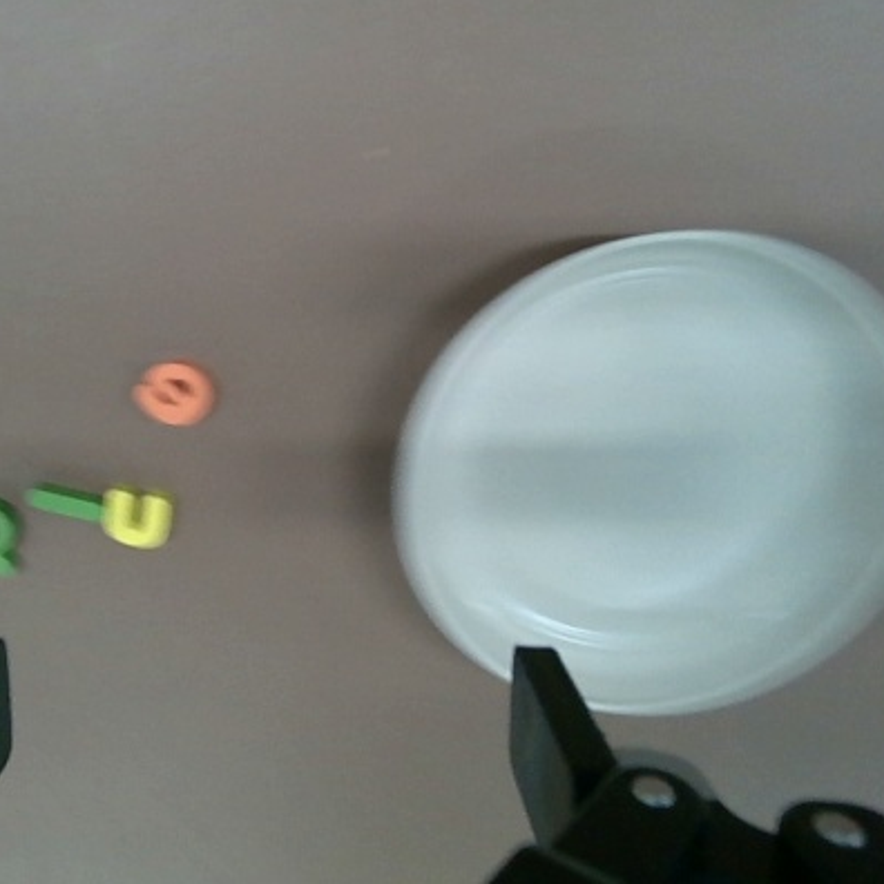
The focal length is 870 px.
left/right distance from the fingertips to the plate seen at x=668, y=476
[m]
0.152m right.

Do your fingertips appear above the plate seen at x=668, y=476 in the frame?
No.

